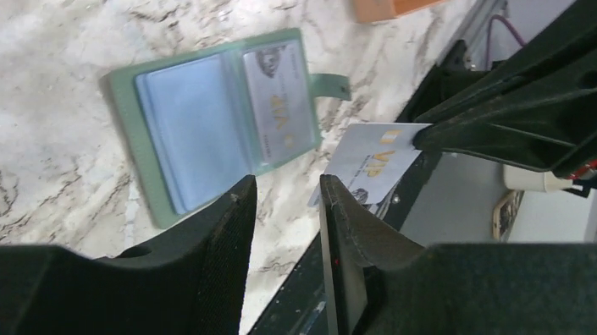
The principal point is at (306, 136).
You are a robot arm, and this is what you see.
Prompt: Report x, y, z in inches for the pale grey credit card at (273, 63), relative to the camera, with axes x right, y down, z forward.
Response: (-1.0, -2.2, 11.4)

